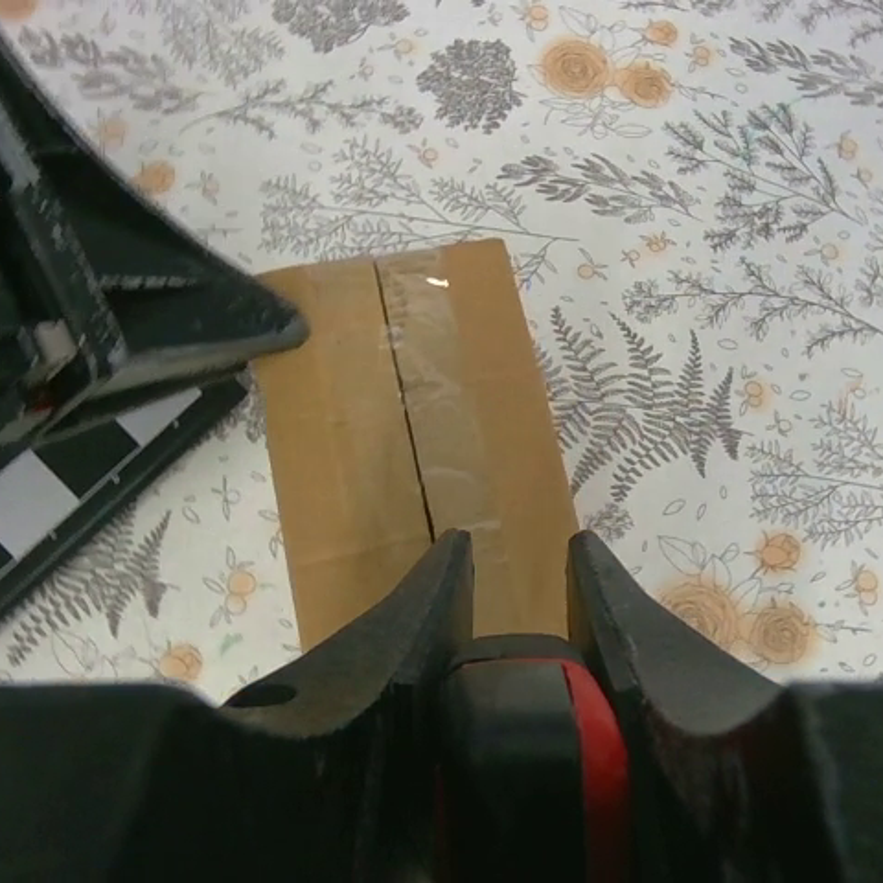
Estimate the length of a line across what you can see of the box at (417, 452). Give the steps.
Real size ≈ 9.4 cm
Opposite edges: (275, 476), (552, 430)
Size in pixels = √((552 − 275)² + (476 − 430)²) = 281 px
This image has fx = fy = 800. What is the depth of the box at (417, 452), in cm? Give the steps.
Distance = focal length × real size / size in pixels = 800 × 9.4 / 281 = 26.8 cm
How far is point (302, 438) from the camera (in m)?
0.27
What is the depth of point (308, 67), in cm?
44.2
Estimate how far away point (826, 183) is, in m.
0.44
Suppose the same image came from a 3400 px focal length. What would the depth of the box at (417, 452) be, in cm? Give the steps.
Distance = focal length × real size / size in pixels = 3400 × 9.4 / 281 = 113.7 cm
